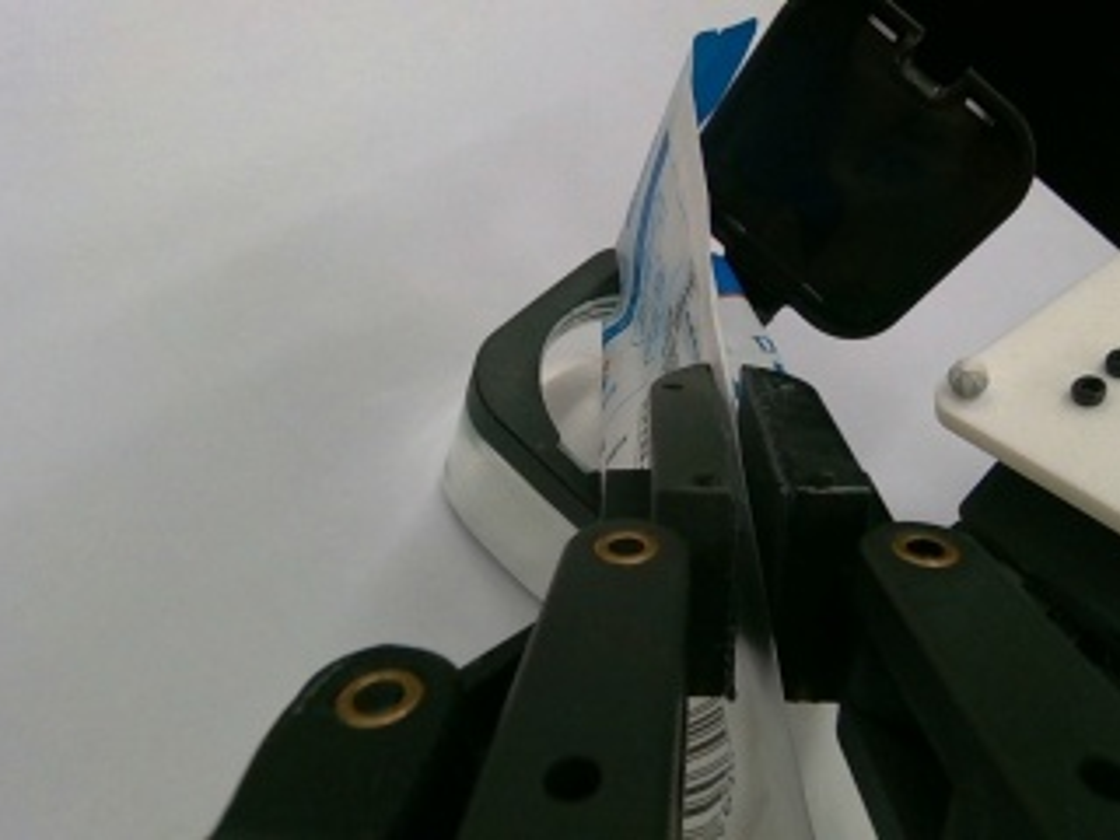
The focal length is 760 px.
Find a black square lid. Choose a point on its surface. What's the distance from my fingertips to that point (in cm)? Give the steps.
Where the fingertips would meet: pixel (718, 433), depth ≈ 11.2 cm
Black square lid: pixel (866, 155), depth ≈ 18.9 cm
Forward = object depth - fingertip depth = 18.9 - 11.2 = 7.7 cm
Right of the fingertips ≈ 4.4 cm
Down from the fingertips ≈ -6.8 cm
Straight-line distance = √(forward² + right² + down²) = √(7.7² + 4.4² + (-6.8)²) = 11.2 cm
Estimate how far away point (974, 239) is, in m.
0.19
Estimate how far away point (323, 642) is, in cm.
21.9
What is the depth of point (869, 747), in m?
0.07
